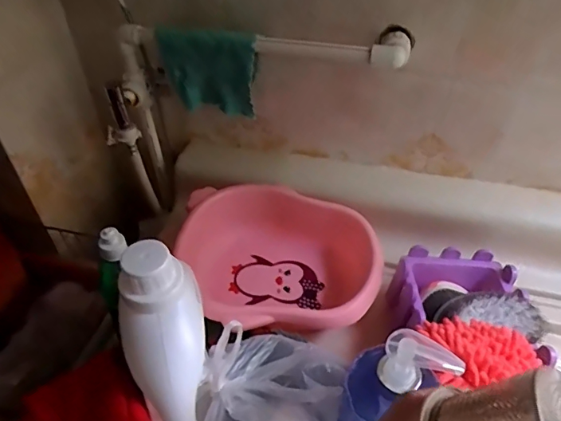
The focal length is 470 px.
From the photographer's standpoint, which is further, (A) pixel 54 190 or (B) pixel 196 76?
(A) pixel 54 190

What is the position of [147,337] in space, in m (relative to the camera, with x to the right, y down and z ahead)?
(-0.127, 0.121, 0.446)

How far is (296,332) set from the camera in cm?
60.3

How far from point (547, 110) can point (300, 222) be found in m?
0.391

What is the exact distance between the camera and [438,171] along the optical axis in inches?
30.27

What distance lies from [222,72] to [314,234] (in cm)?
28.5

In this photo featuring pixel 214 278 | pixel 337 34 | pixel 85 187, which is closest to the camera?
pixel 337 34

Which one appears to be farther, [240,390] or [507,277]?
[507,277]

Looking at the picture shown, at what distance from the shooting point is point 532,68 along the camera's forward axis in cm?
61.9

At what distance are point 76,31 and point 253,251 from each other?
432mm

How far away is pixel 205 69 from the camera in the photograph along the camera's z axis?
68.2 cm

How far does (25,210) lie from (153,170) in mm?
213

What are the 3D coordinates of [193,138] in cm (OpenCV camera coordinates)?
(-15.6, -12.9, 83.4)

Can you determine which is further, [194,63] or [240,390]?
[194,63]

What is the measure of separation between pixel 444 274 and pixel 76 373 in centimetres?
49.0

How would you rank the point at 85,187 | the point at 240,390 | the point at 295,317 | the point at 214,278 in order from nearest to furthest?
the point at 240,390 < the point at 295,317 < the point at 214,278 < the point at 85,187

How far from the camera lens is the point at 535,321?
54.7cm

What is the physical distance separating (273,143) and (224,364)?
1.340 ft

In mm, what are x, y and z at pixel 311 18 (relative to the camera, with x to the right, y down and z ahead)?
(43, -260, 635)

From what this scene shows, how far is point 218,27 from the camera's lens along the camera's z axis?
64.3 centimetres

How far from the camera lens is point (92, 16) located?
726 mm

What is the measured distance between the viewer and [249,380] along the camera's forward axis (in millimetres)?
504

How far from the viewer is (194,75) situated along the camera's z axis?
68.8cm
